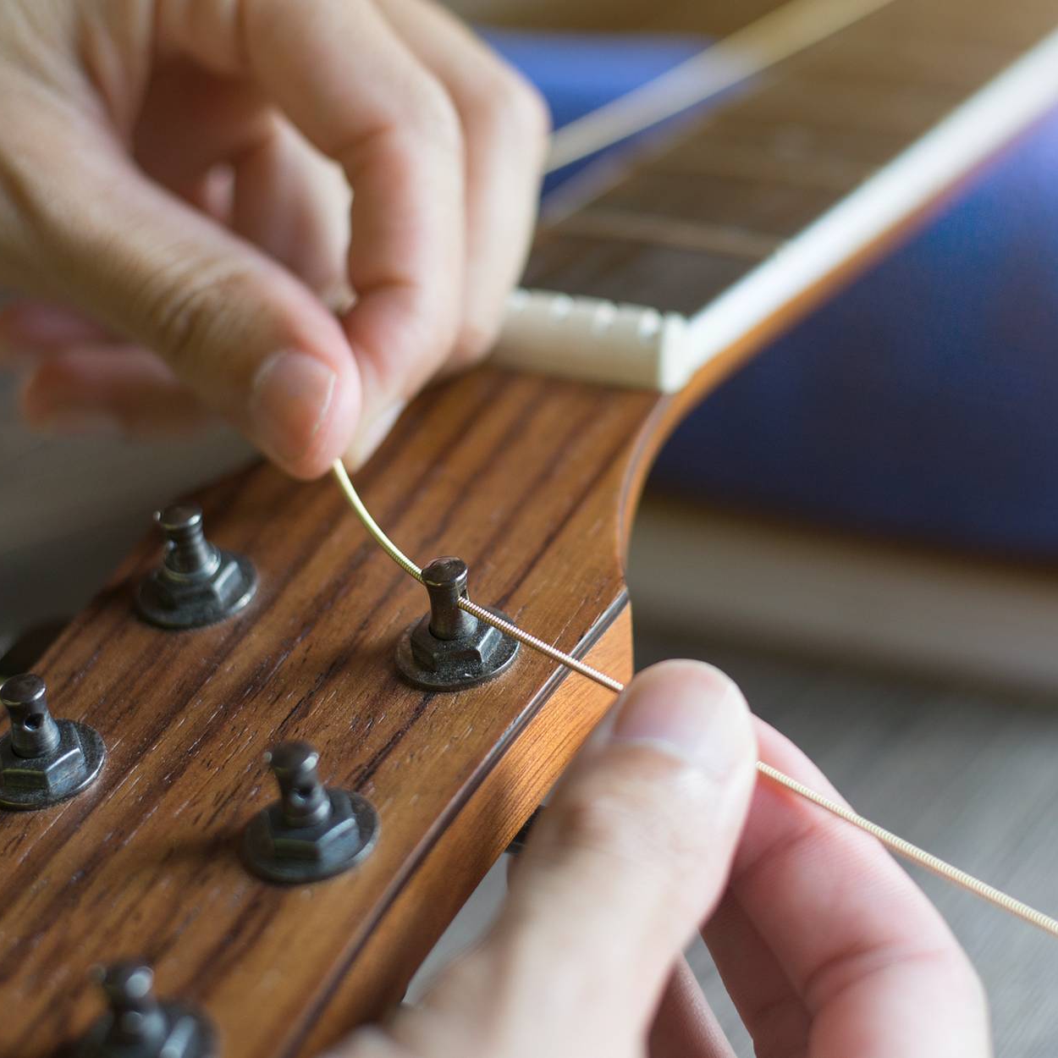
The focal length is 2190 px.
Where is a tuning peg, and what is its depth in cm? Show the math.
Pixel: (37, 750)
Edges: (32, 672), (39, 806)
Size in the image = √((39 - 32)² + (806 - 672)²) = 134 px
Actual size ≈ 1.5 cm
Distance = focal length × actual size / size in the image = 2190 × 1.5 / 134 = 24.5 cm
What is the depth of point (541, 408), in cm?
31.7
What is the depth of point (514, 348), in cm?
32.9
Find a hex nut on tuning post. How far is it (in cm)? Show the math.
Pixel: (450, 636)
Edges: (440, 559), (459, 689)
Size in the image = √((459 - 440)² + (689 - 559)²) = 131 px
Actual size ≈ 1.5 cm
Distance = focal length × actual size / size in the image = 2190 × 1.5 / 131 = 25.1 cm
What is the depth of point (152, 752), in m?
0.251
